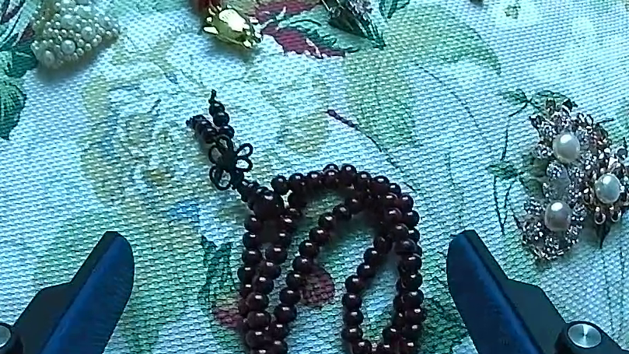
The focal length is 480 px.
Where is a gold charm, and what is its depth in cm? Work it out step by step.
Pixel: (228, 25)
Edges: (206, 14), (258, 41)
Size in the image = sqrt((258 - 206)**2 + (41 - 14)**2) = 59 px
Physical size ~ 2.0 cm
Depth = focal length * physical size / size in the image = 480 * 2.0 / 59 = 16.3 cm
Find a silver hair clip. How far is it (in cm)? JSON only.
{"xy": [583, 172], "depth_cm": 12.8}
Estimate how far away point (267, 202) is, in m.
0.13
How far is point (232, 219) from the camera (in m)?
0.13
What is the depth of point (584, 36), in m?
0.17
